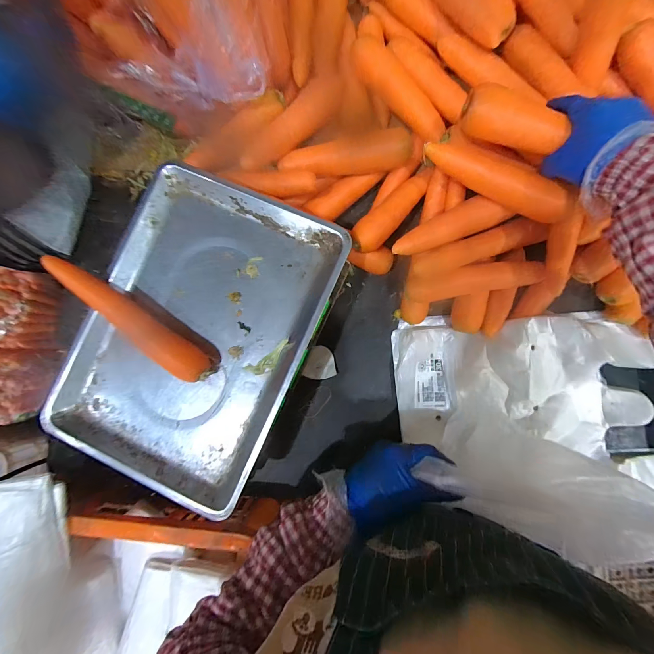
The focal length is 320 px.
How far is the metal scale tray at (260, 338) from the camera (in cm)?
36.1
